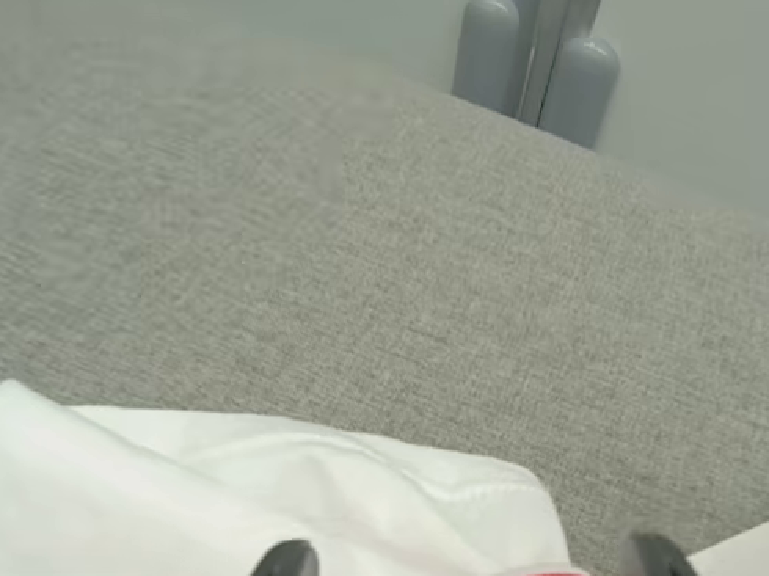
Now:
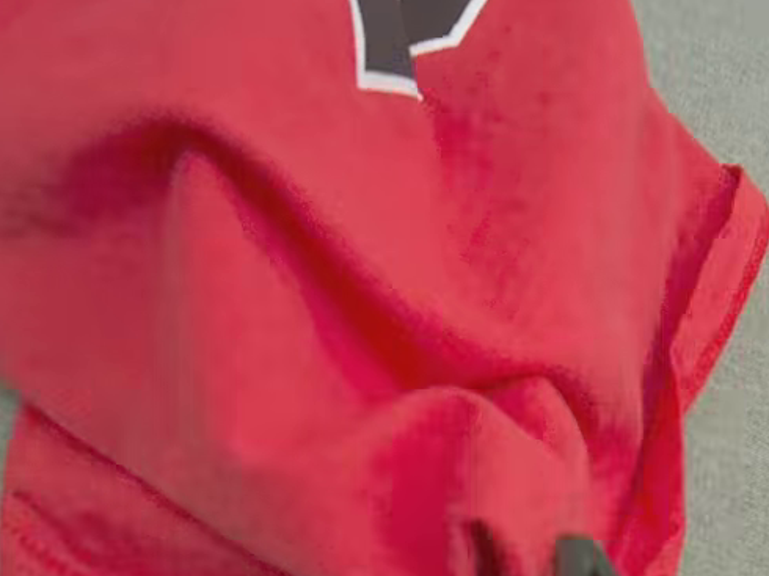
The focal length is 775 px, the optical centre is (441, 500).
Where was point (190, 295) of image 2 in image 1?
out of view
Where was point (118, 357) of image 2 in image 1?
out of view
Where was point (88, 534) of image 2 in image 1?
out of view
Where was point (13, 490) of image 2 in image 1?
out of view
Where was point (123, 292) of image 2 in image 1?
out of view
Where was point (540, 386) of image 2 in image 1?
out of view
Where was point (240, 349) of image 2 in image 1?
out of view
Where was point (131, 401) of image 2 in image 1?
out of view
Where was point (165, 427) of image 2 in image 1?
out of view
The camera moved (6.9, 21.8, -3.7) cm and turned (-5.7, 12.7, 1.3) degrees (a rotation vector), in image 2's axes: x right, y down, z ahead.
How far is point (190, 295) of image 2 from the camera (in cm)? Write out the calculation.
Same point in image 1: out of view, so can't triangulate
Depth ≈ 10.8 cm
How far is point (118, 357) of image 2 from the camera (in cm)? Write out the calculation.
Same point in image 1: out of view, so can't triangulate
Depth ≈ 12.9 cm
